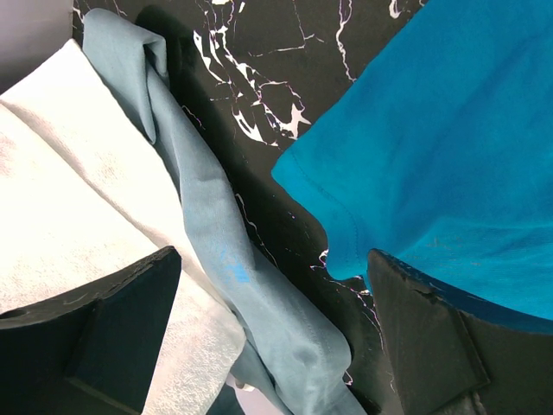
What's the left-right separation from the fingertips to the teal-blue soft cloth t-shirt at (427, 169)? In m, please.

Should be 0.066 m right.

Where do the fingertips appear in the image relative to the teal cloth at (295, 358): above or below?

The fingertips appear above the teal cloth at (295, 358) in the image.

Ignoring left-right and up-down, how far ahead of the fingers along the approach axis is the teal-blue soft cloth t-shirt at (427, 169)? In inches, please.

Roughly 1.0 in ahead of the tips.

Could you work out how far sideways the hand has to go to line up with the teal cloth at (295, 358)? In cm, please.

My estimate is 1.5 cm right.

